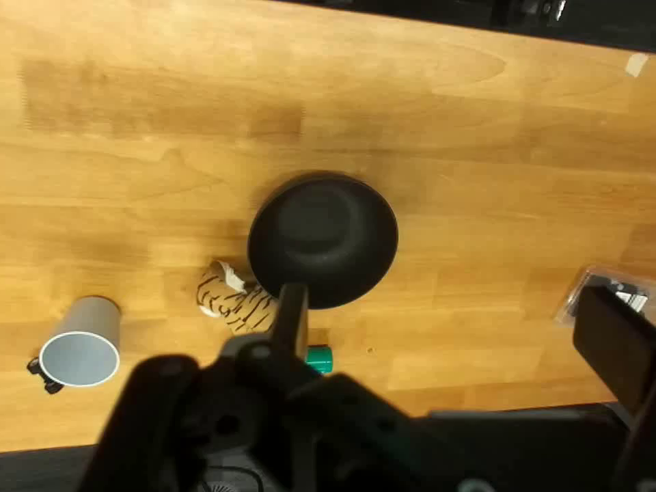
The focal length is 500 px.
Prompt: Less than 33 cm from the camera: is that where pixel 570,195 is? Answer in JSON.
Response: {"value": false}

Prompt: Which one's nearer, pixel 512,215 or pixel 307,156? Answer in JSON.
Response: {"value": "pixel 307,156"}

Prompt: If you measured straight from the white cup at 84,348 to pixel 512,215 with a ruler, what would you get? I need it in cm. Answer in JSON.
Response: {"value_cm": 57}

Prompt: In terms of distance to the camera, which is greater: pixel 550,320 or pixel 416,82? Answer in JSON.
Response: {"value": "pixel 550,320"}

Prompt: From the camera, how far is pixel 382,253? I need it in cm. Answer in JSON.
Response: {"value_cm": 61}

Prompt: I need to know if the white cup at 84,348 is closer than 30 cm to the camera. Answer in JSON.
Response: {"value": false}

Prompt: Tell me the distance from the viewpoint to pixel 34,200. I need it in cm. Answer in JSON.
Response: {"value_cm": 55}

